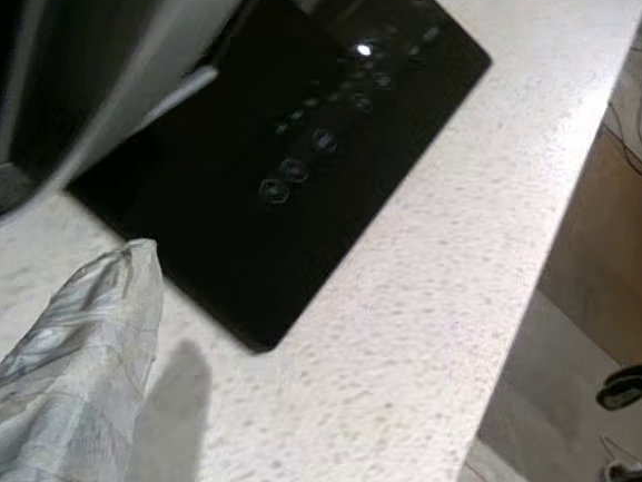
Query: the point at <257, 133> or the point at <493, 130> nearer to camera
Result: the point at <257, 133>
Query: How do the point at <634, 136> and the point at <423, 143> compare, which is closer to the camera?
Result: the point at <423, 143>
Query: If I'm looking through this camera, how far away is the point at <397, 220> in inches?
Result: 14.5 in
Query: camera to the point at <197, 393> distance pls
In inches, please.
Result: 10.3 in
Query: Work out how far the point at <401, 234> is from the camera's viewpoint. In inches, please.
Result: 14.4 in
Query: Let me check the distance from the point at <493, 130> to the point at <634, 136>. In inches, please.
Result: 82.8 in
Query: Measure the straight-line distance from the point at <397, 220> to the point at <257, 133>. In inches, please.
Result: 3.3 in
